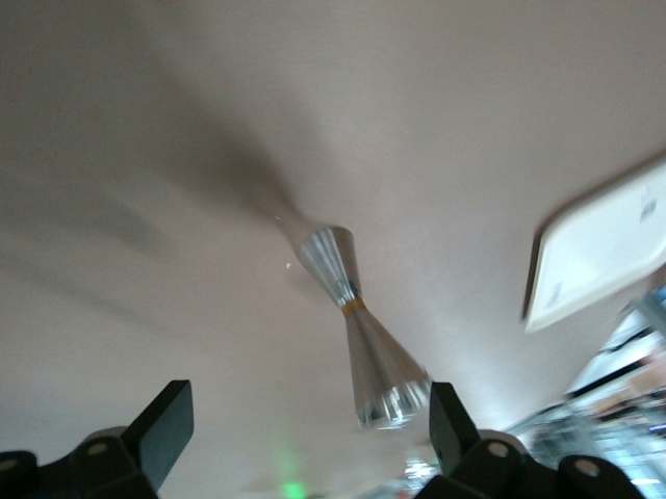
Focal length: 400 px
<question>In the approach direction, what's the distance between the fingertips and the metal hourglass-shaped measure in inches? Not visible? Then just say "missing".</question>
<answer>2.7</answer>
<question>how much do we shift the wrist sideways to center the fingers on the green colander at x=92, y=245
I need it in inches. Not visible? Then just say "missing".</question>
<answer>missing</answer>
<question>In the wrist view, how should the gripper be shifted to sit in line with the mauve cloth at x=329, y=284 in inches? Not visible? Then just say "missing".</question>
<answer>missing</answer>
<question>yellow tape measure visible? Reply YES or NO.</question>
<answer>NO</answer>
